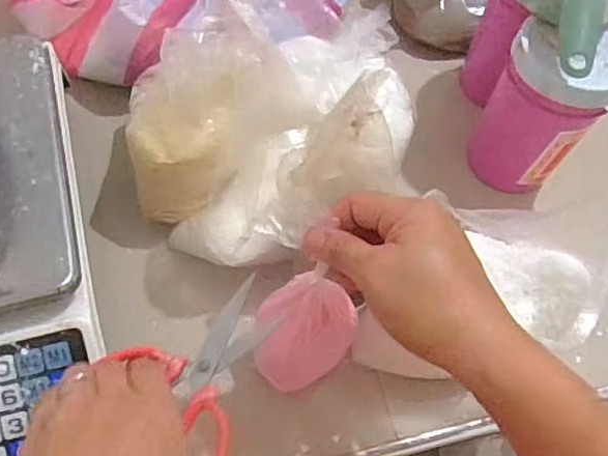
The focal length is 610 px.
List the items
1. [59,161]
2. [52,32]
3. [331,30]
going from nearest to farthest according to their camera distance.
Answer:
[59,161]
[331,30]
[52,32]

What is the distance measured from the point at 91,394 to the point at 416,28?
47.4cm

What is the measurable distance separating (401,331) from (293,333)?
129 mm

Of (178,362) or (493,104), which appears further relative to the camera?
(493,104)

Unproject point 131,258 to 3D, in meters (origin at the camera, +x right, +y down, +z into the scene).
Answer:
(-0.138, 0.024, 0.489)

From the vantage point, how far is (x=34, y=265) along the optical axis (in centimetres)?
38.3

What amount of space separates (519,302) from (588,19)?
0.642 ft

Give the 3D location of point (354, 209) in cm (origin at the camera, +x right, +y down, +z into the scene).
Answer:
(2.8, -1.0, 33.3)

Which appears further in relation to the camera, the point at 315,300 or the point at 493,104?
the point at 493,104

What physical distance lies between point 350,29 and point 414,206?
0.234m

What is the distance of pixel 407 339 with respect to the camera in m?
0.291

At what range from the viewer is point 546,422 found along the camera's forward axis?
27.2 cm

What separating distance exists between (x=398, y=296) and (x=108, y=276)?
0.887ft

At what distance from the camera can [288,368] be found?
424mm

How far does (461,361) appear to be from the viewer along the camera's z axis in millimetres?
282

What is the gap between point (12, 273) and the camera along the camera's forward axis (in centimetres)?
37.9

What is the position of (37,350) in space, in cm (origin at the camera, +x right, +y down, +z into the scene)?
(-16.5, 7.6, 38.0)

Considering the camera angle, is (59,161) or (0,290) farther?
(59,161)

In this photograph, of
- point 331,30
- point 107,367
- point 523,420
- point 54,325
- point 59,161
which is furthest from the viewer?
point 331,30

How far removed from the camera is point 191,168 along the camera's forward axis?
0.459 metres

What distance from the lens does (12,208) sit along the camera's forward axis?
39.8 centimetres

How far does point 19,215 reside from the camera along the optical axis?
0.395 m

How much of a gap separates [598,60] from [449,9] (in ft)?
0.645
